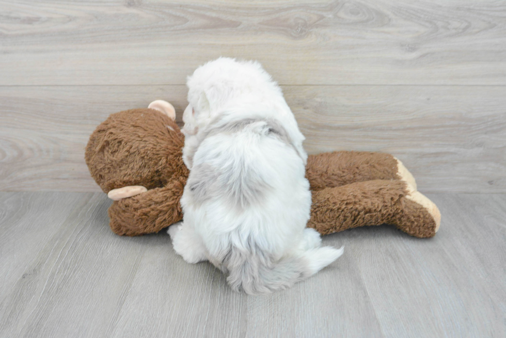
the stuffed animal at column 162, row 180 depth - 66.6 cm
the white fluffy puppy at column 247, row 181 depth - 55.4 cm
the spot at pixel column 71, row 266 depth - 63.9 cm
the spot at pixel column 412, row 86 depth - 71.3 cm
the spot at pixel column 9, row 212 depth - 75.1 cm
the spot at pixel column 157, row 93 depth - 72.4 cm
